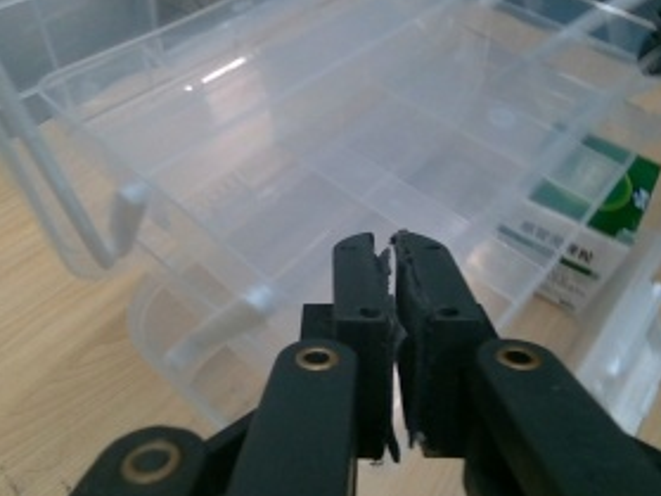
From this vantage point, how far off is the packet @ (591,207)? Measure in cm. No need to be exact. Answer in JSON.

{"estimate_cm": 31}

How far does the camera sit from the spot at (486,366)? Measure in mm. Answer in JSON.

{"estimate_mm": 68}

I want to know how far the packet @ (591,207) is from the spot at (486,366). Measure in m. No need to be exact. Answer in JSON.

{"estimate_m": 0.28}

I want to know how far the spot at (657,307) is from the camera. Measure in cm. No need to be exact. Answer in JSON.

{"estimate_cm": 25}

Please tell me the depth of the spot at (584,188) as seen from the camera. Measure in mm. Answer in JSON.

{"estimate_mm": 318}

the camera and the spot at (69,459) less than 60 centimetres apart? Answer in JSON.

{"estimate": true}

